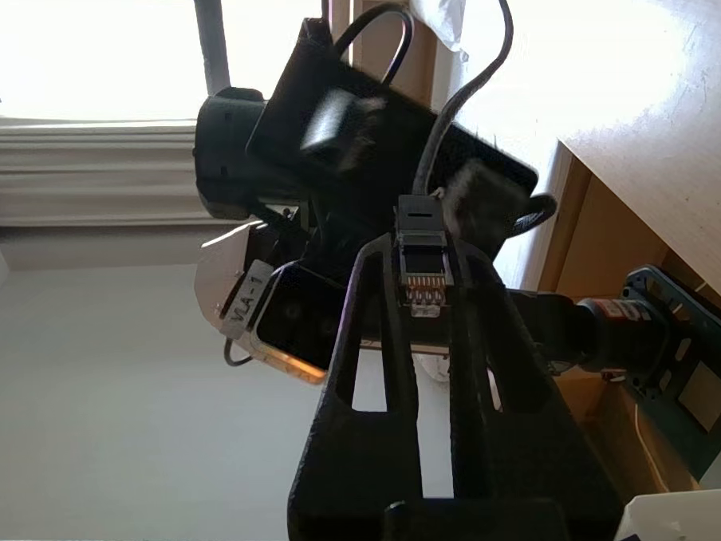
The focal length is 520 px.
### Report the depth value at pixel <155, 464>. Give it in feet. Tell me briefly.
Roughly 5.7 feet from the viewpoint.

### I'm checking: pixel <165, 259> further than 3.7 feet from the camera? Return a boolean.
true

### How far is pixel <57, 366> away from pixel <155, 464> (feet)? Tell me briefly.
About 2.3 feet, straight-line.

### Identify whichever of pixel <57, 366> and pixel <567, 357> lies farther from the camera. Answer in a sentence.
Pixel <57, 366>, it's more distant.

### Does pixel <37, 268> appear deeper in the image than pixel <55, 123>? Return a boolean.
true

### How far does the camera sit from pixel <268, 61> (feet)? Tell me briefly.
Around 7.8 feet.

